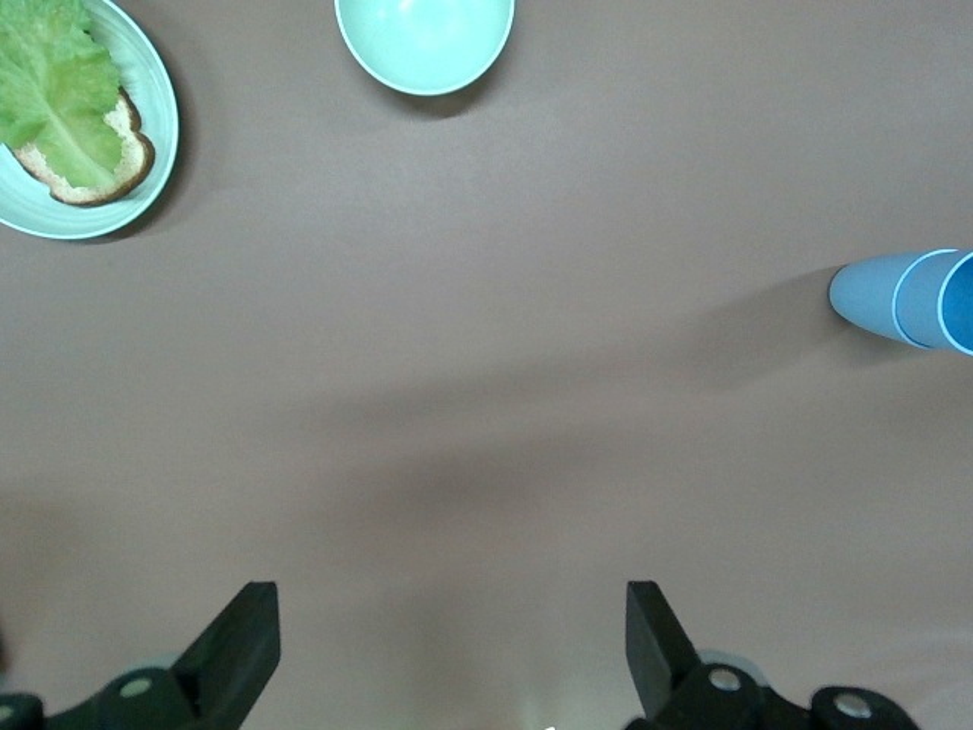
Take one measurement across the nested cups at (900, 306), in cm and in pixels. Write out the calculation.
True size ≈ 7.2 cm
Endpoints: (900, 254), (900, 342)
Size in pixels = 342 - 254 = 88 px
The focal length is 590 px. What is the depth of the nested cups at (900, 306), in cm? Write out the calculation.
Depth = focal length × true size / size in pixels = 590 × 7.2 / 88 = 48.3 cm
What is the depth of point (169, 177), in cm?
50.8
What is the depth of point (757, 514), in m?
0.602
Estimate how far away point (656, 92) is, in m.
0.512
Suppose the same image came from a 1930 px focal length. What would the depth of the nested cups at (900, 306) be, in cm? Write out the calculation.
Depth = focal length × true size / size in pixels = 1930 × 7.2 / 88 = 157.9 cm
